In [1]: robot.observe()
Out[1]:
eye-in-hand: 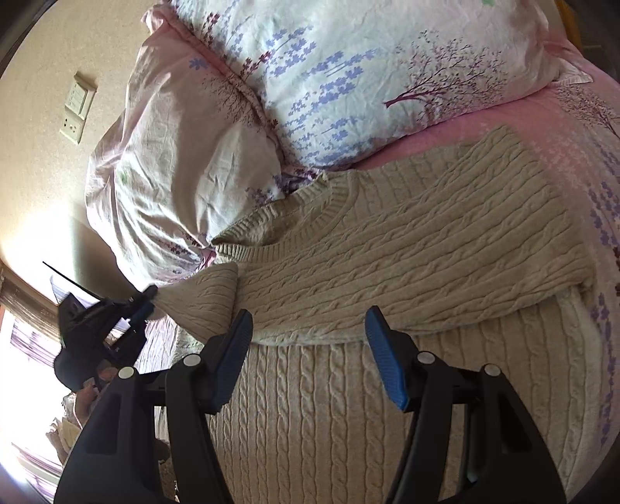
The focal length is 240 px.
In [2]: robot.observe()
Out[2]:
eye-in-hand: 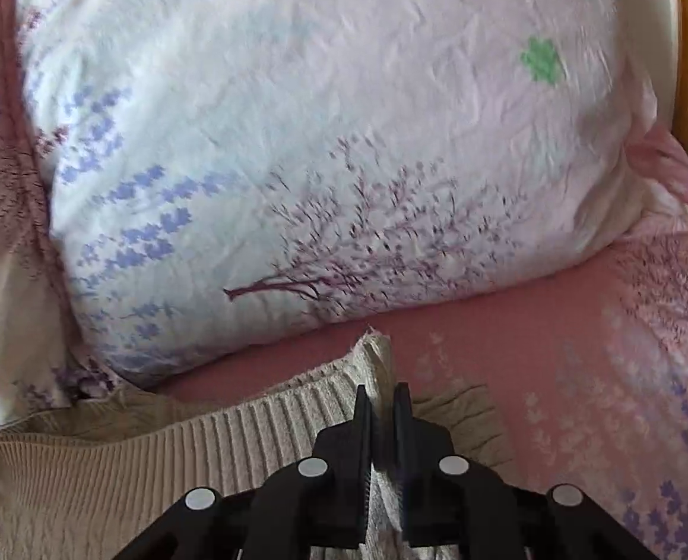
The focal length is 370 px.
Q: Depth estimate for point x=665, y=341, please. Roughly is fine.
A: Somewhere near 0.14 meters.
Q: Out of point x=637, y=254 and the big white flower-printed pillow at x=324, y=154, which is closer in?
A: That would be the big white flower-printed pillow at x=324, y=154.
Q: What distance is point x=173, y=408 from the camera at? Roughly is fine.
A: Its depth is about 0.18 meters.
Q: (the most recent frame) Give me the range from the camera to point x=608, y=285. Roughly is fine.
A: Somewhere near 0.18 meters.
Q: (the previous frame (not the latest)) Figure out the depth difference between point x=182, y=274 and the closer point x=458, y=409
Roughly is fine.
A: My estimate is 0.33 meters.
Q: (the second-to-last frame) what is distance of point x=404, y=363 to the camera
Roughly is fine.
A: Its depth is about 0.07 meters.
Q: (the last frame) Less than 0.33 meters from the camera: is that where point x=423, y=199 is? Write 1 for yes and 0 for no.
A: 1
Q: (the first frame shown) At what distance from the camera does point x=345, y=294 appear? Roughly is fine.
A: Roughly 0.19 meters.
